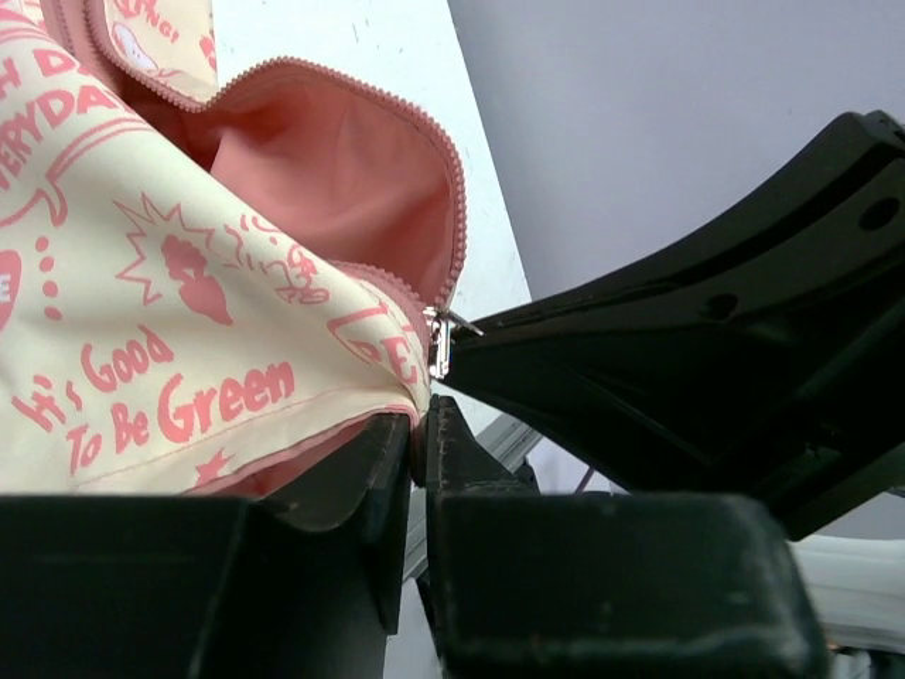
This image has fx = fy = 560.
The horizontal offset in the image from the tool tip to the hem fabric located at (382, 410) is 0.3 inches left.
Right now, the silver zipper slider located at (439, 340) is 0.9 inches from the gripper tips.
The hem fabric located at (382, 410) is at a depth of 5.1 inches.
